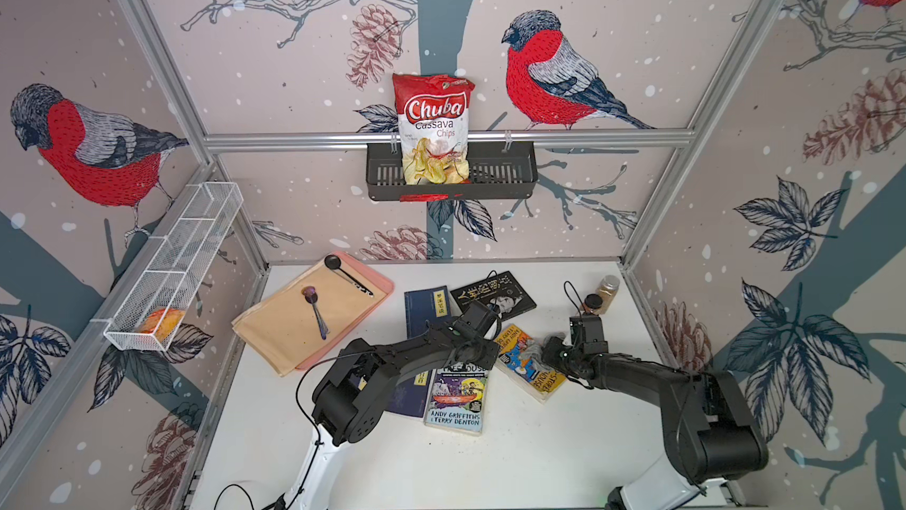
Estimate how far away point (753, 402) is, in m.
0.814
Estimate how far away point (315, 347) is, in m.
1.025
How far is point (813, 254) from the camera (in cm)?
67.9
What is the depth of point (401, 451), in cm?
86.1
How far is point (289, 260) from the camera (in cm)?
126.9
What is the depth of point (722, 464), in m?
0.464
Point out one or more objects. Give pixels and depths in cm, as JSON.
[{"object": "iridescent purple spoon", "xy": [309, 292], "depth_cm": 114.6}, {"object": "black spoon", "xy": [333, 262], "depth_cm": 122.0}, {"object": "tan spice jar", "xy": [607, 288], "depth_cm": 103.2}, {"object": "tan paper sheet", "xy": [282, 329], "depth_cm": 106.8}, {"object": "red cassava chips bag", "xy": [435, 127], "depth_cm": 83.0}]
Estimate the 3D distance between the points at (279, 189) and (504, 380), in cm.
80.7
